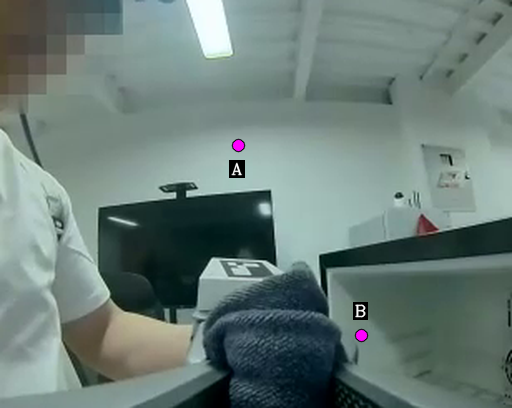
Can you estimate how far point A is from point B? Roughly 2.02 meters in a straight line.
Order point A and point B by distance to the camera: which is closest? Point B is closest.
